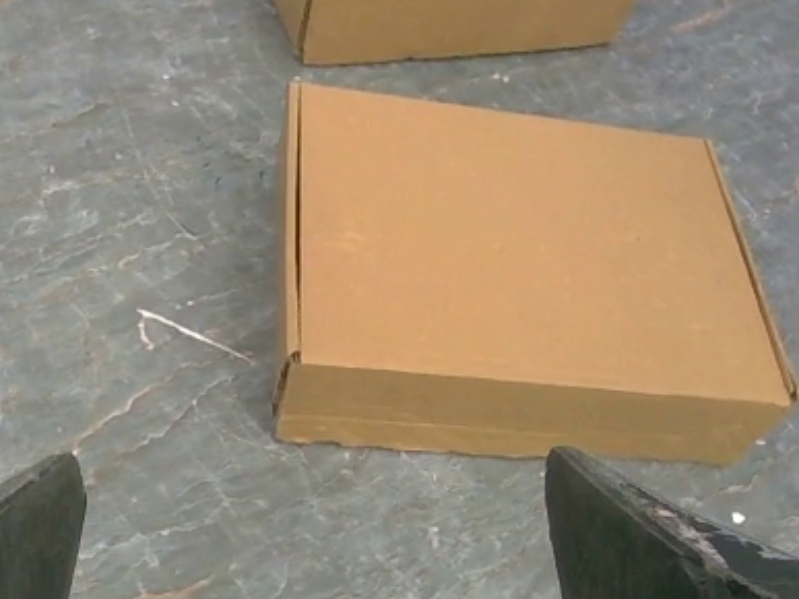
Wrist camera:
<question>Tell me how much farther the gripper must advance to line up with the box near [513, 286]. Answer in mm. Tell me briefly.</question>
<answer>207mm or so.</answer>
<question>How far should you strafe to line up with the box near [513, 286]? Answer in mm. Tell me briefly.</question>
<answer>102mm right, approximately.</answer>
